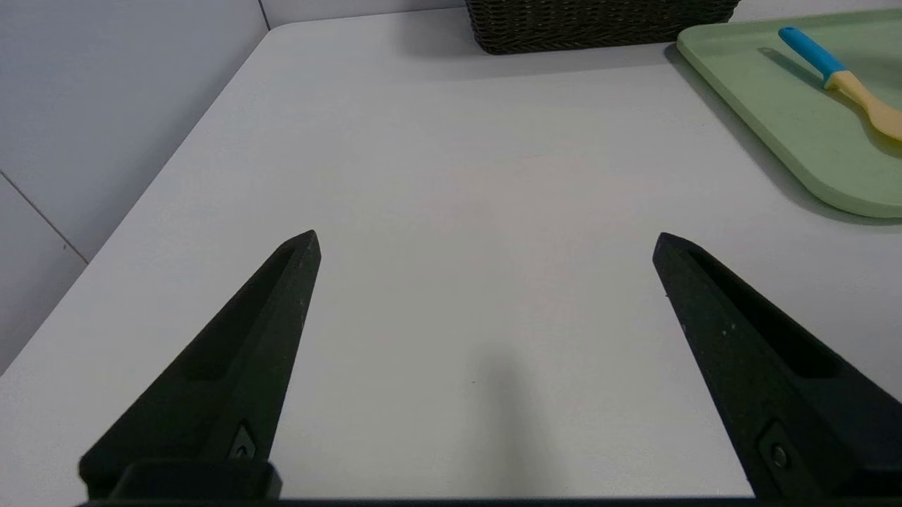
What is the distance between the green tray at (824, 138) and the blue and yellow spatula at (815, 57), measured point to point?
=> My estimate is 9.8 centimeters.
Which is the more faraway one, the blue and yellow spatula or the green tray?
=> The blue and yellow spatula is more distant.
